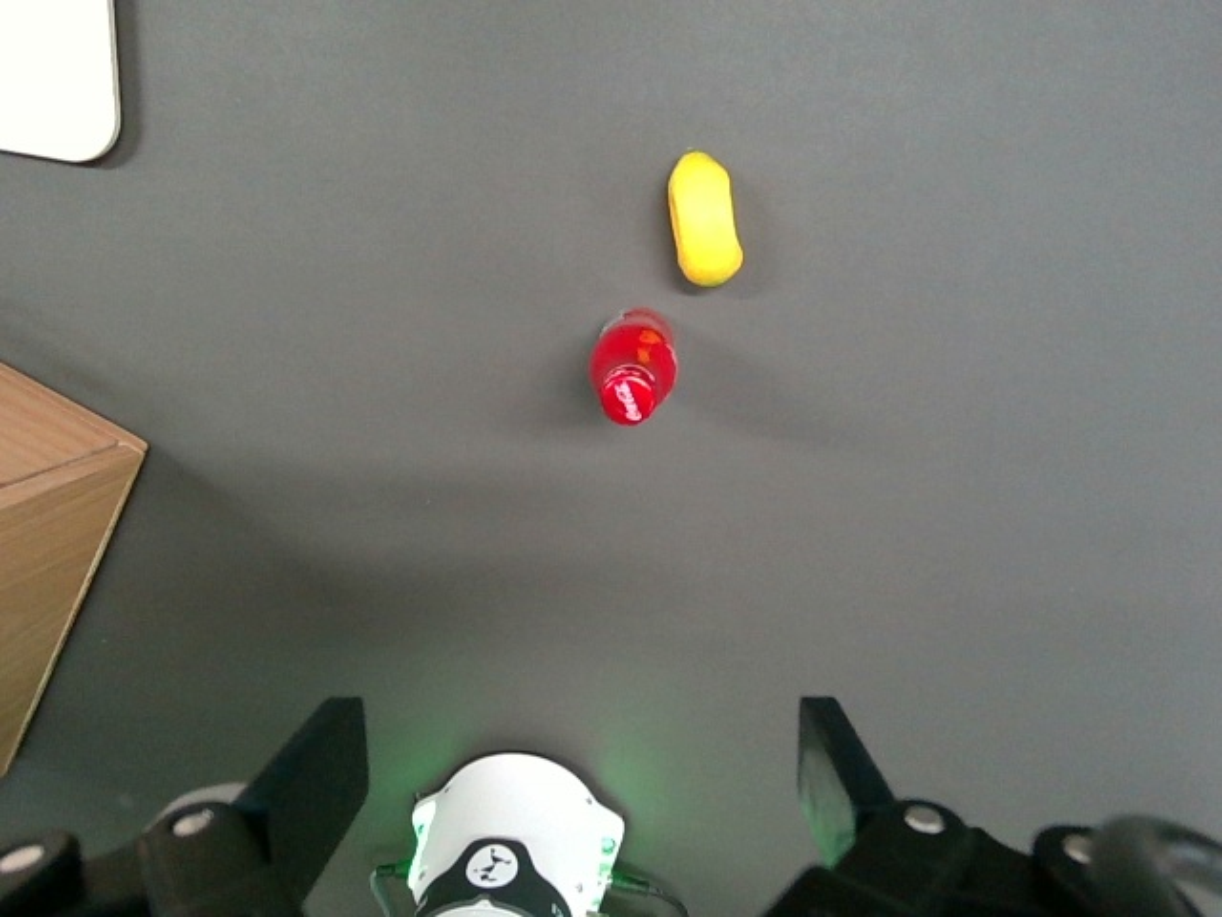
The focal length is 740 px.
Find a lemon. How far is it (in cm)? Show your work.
Location: (701, 205)
Edges: (692, 151), (714, 285)
Size in pixels = √((714 - 692)² + (285 - 151)²) = 136 px
True size ≈ 8.6 cm
Depth = focal length · true size / size in pixels = 740 · 8.6 / 136 = 46.8 cm
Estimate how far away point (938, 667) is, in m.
0.604
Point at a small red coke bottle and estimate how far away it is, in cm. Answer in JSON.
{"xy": [634, 367], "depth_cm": 36.5}
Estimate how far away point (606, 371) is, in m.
0.386
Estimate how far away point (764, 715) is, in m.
0.622
